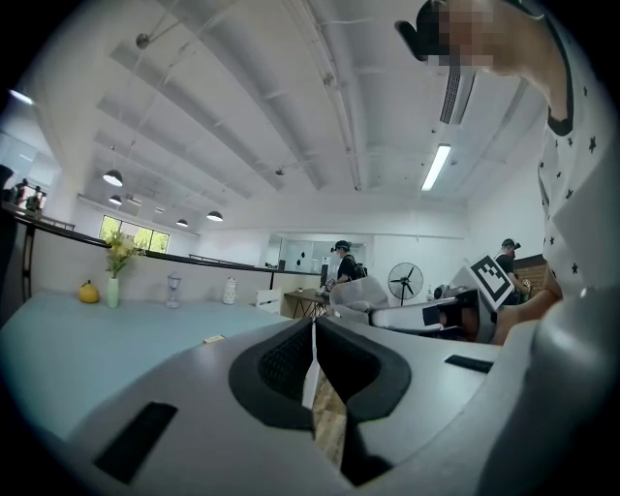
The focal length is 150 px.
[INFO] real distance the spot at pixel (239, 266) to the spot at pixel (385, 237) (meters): 3.37
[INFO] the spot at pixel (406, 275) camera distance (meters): 2.78
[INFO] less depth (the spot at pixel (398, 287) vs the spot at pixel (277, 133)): spot at pixel (277, 133)
